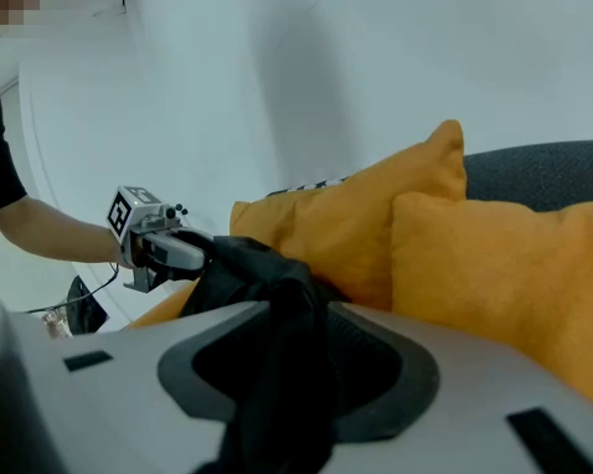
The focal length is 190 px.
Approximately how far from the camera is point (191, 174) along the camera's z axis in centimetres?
102.1

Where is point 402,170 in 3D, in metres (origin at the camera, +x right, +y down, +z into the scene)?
(0.082, -0.049, 0.127)

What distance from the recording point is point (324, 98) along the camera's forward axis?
0.271 m

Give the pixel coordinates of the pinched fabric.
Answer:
(280, 391)

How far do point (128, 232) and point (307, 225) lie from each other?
25.0cm

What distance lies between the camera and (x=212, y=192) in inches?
37.28

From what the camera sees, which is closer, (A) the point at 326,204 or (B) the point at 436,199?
(B) the point at 436,199

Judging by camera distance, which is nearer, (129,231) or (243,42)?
(129,231)

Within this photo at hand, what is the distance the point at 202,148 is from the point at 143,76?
1.035 meters

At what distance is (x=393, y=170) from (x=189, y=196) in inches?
52.70

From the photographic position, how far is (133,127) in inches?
35.06

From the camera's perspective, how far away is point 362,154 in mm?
289

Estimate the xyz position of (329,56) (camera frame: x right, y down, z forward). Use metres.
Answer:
(0.055, -0.282, 0.214)

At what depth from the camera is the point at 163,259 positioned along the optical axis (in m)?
0.228

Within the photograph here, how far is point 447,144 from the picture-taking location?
0.105 metres

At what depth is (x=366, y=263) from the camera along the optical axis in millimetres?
137

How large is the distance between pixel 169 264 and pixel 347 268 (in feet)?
0.755

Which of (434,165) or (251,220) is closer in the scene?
(434,165)
